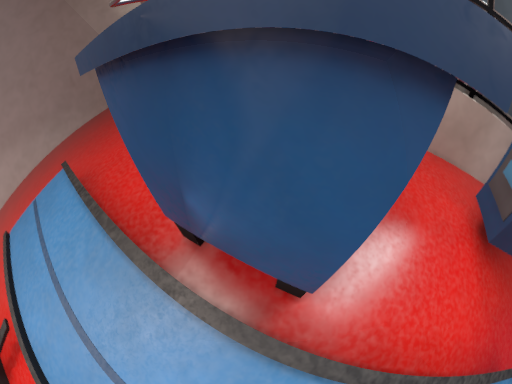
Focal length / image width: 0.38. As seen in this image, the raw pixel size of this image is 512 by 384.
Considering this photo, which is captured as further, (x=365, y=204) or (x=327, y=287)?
(x=327, y=287)

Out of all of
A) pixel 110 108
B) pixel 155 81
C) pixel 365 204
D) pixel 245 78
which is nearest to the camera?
pixel 245 78

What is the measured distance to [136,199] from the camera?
1483 millimetres

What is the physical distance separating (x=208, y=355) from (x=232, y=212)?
61.5 centimetres

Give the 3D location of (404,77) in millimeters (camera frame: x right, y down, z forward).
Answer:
(166, -128, 143)

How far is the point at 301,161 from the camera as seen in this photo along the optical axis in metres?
0.31

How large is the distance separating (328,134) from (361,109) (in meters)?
0.06

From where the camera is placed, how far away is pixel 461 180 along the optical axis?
1.52 meters

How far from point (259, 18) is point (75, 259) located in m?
1.49

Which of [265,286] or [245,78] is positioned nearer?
[245,78]

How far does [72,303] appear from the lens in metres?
0.62

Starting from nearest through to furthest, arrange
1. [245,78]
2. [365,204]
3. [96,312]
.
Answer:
1. [245,78]
2. [365,204]
3. [96,312]

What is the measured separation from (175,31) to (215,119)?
18.0cm

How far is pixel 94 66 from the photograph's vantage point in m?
0.32

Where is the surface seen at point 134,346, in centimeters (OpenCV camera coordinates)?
(-55.0, 70.0, 54.9)

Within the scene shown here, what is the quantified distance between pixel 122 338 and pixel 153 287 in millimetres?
330

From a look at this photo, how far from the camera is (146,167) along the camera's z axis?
27.31 inches

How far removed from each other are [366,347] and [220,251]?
1080 millimetres

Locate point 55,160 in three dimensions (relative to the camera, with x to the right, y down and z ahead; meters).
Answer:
(-3.770, -0.592, 2.183)

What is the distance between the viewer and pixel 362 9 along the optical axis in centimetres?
9.2

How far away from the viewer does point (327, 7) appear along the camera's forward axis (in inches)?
4.14

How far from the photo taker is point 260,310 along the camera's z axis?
36.21 inches

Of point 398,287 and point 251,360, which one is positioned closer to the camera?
point 251,360
